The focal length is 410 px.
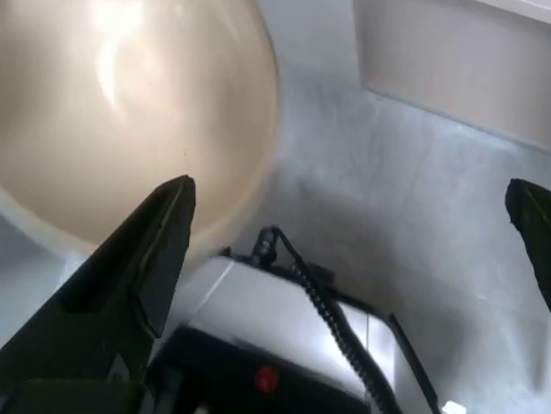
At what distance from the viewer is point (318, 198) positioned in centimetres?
72.7

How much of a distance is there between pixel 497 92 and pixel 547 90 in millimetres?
67

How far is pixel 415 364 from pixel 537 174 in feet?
1.246

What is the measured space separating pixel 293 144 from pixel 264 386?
39.8cm

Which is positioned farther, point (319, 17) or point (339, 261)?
point (339, 261)

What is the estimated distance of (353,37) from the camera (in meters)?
0.425

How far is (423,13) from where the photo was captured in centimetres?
57.1

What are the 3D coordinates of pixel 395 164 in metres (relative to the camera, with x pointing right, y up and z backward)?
(0.209, 0.074, -0.699)

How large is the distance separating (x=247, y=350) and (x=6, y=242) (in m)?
0.417

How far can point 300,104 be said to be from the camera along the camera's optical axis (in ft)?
2.431

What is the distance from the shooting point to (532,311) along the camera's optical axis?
63.3 cm

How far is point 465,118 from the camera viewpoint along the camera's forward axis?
559 millimetres

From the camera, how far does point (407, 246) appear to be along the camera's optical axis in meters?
0.687

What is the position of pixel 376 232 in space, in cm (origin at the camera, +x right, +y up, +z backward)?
(17.5, -4.4, -70.1)

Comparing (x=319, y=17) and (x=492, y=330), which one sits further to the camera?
(x=492, y=330)

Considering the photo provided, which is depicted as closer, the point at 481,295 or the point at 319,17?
the point at 319,17

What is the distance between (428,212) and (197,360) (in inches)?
17.00

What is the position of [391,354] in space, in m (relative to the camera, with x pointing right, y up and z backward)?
(0.150, -0.189, -0.520)

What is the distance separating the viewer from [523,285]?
63.9 centimetres

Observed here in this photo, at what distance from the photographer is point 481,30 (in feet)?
1.811

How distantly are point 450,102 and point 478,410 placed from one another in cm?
50.0
